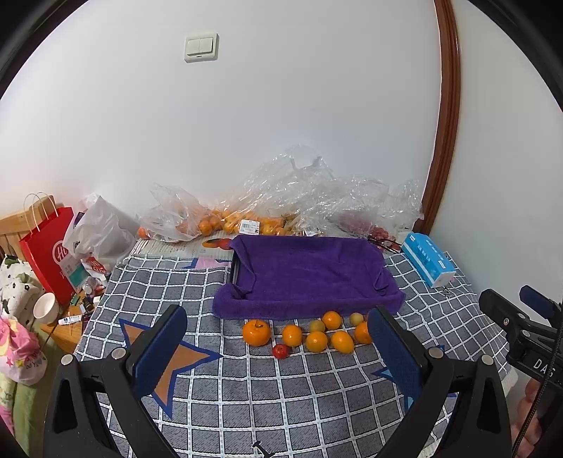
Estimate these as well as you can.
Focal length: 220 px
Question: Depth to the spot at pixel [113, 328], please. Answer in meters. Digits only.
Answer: 0.281

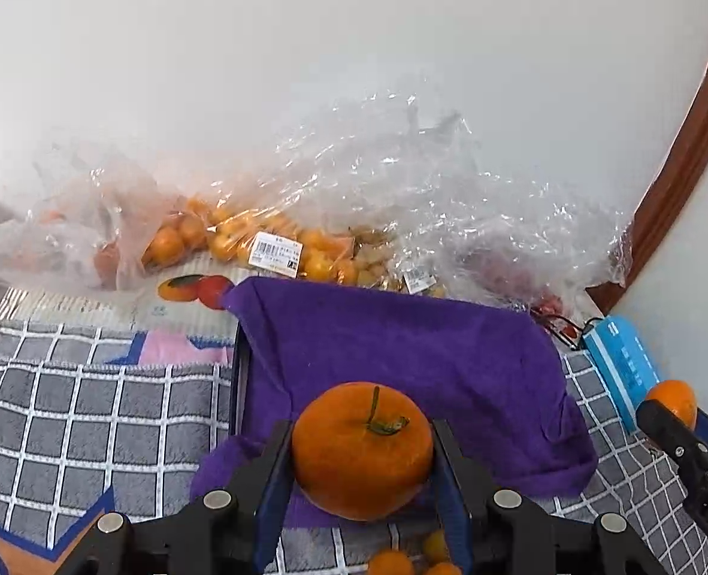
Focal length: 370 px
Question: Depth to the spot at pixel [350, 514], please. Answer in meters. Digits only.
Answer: 0.089

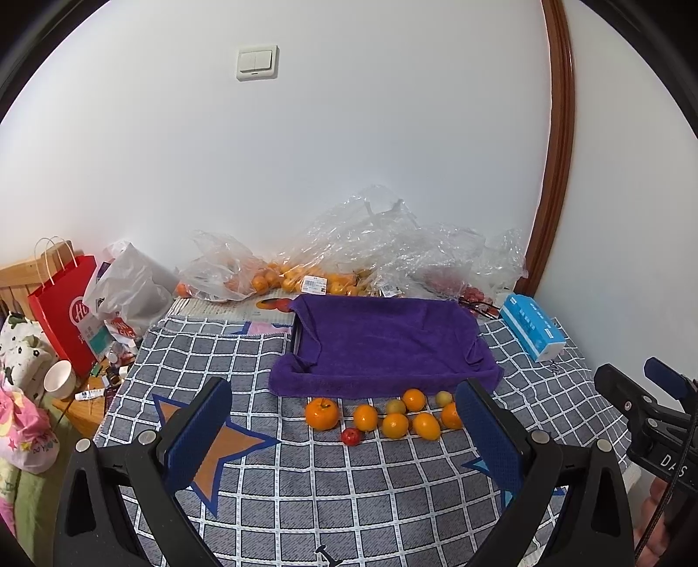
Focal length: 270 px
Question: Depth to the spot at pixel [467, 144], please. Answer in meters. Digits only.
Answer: 0.514

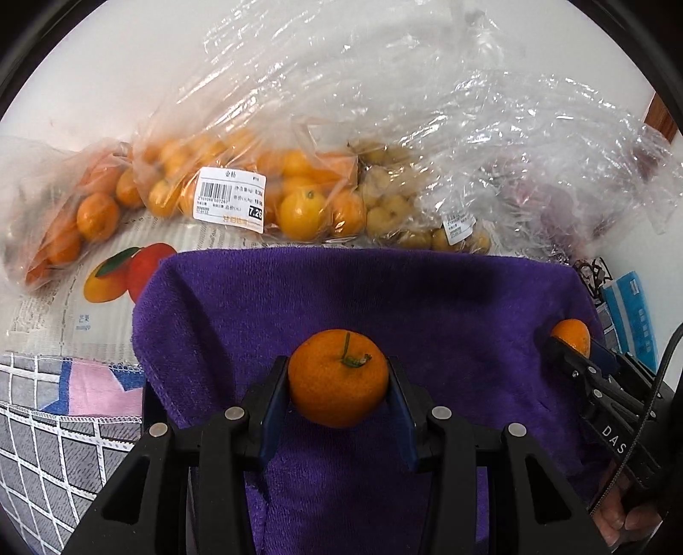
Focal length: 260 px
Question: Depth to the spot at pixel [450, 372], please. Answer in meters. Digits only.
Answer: 0.142

